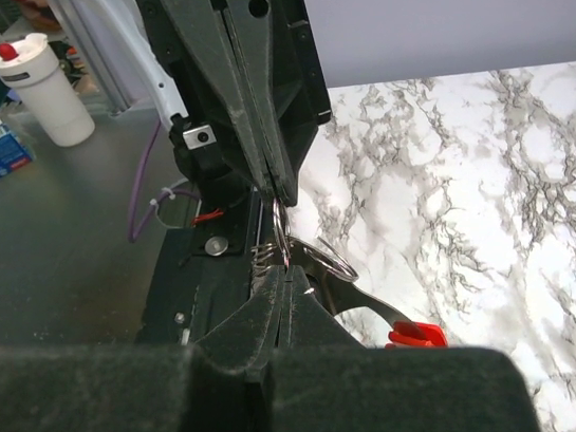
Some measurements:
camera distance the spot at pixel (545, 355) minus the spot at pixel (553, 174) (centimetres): -13.9
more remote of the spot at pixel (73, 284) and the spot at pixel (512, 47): spot at pixel (512, 47)
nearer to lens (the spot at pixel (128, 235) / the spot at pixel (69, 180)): spot at pixel (128, 235)
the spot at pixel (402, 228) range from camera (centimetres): 50.5
